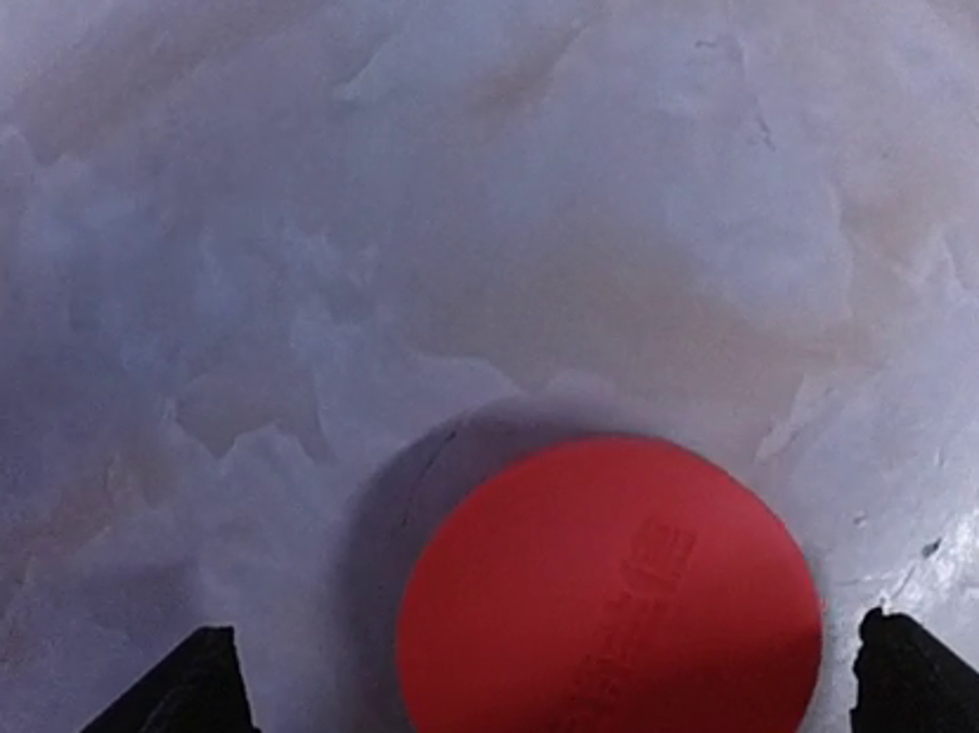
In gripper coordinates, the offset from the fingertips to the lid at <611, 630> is 0.7 cm right, 0.8 cm up and 0.1 cm forward.
